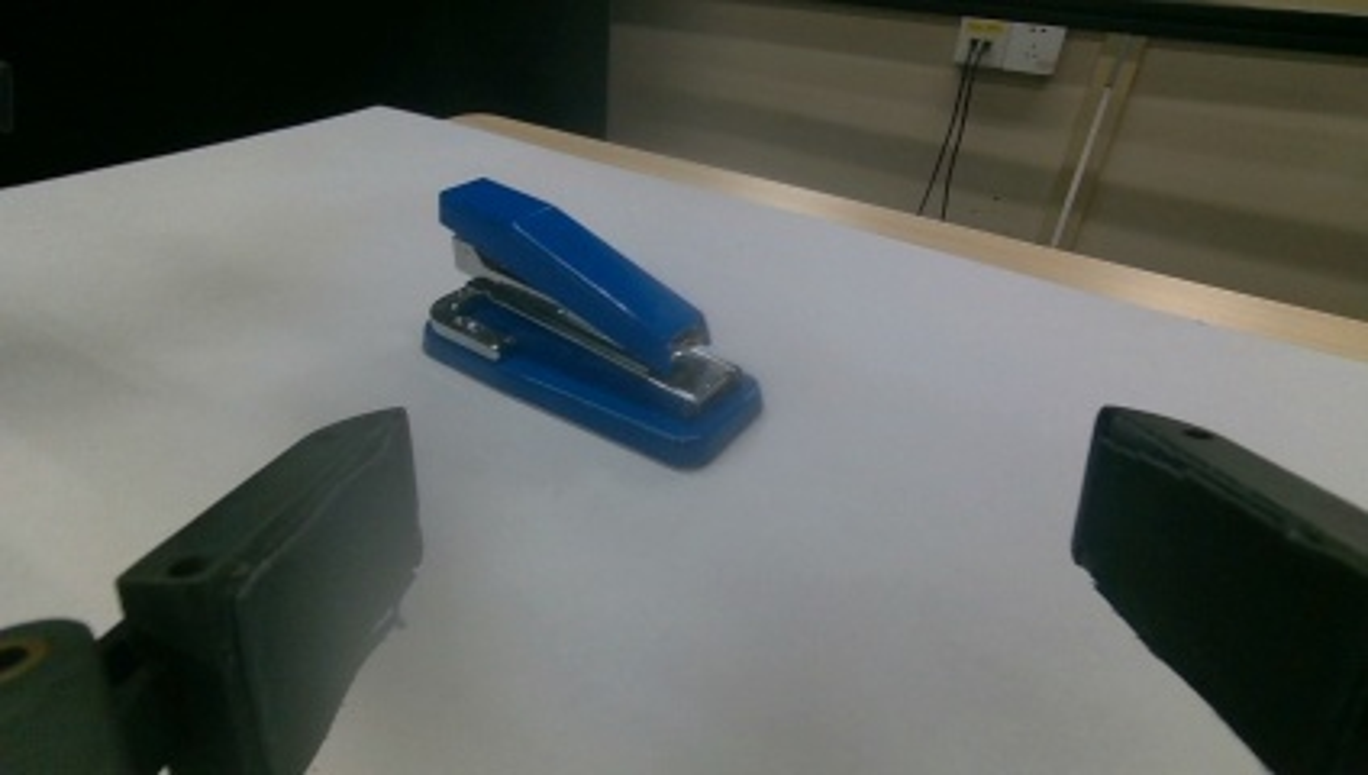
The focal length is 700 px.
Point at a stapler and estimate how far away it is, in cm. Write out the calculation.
Location: (563, 327)
Opposite edges: (548, 412), (621, 257)
Span in the image = √((621 - 548)² + (412 - 257)²) = 171 px
True span ≈ 5.9 cm
Distance = focal length × true span / span in the image = 700 × 5.9 / 171 = 24.2 cm
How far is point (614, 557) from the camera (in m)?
0.19
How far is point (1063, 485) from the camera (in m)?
0.22
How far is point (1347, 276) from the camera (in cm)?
114.9
